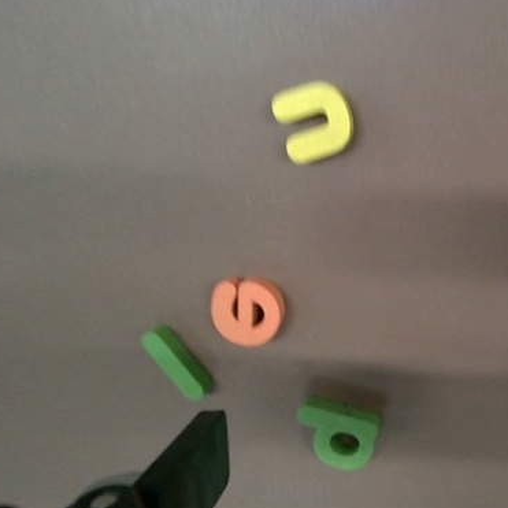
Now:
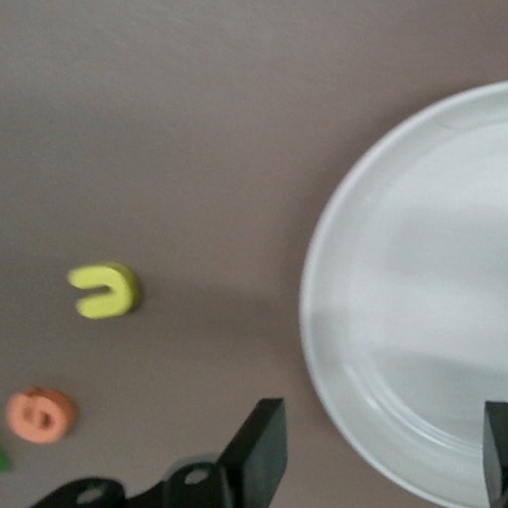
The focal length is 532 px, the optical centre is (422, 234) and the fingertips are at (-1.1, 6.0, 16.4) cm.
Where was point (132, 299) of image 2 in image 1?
[353, 127]
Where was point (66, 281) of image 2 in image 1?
[272, 111]
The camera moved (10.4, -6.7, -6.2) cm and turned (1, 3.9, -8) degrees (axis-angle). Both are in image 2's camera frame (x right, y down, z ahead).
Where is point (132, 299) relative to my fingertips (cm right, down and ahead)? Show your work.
Match in image 1: (353, 127)
Lens distortion: small
With the camera's turn undone = (353, 127) rotated by (-1, -3.9, 8) degrees = (331, 124)
Shift in x = 331 - 132 = 199 px
Pixels from centre = 331 - 422 = -91 px
Depth = (focal length × move right - pixels from centre × move ahead) / shift = (532 × 10.4 - (-91) × (-6.2)) / 199 = (5532.8 - 564.2) / 199 = 4968.6 / 199 = 25.0 cm
Right of the camera ≈ -13.8 cm
Down from the camera ≈ 3.1 cm
Offset = (right, down, depth) - fingertips = (-13.8, 3.1, 25.0) - (-1.1, 6.0, 16.4) = (-12.7, -2.9, 8.6) cm
Between the fingers? no
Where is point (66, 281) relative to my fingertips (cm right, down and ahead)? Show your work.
Match in image 1: (272, 111)
Lens distortion: small
With the camera's turn undone = (272, 111) rotated by (-1, -3.9, 8) degrees = (251, 96)
Shift in x = 251 - 66 = 185 px
Pixels from centre = 251 - 422 = -171 px
Depth = (focal length × move right - pixels from centre × move ahead) / shift = (532 × 10.4 - (-171) × (-6.2)) / 185 = (5532.8 - 1060.2) / 185 = 4472.6 / 185 = 24.2 cm
Right of the camera ≈ -16.4 cm
Down from the camera ≈ 2.1 cm
Offset = (right, down, depth) - fingertips = (-16.4, 2.1, 24.2) - (-1.1, 6.0, 16.4) = (-15.3, -3.9, 7.8) cm
Between the fingers? no
